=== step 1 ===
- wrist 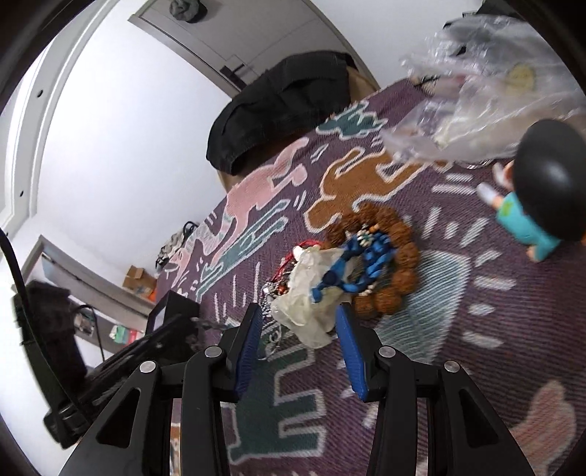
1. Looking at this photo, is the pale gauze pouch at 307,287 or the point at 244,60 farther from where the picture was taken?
the point at 244,60
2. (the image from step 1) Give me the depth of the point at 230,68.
106.8 cm
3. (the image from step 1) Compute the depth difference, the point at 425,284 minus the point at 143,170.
-129.2 cm
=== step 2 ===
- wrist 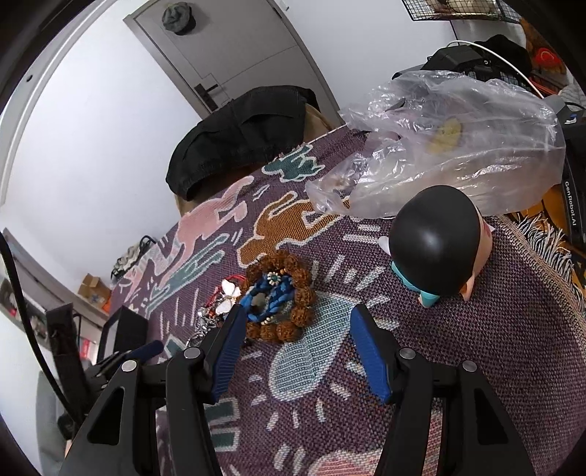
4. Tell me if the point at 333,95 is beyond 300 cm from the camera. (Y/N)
N
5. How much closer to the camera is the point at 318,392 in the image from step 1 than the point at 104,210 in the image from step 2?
125.9 cm
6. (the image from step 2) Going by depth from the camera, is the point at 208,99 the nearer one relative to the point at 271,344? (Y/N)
N
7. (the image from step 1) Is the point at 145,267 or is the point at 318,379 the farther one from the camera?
the point at 145,267
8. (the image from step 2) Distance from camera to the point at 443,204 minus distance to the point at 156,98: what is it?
-96.0 cm
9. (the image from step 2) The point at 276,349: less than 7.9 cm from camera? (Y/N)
N
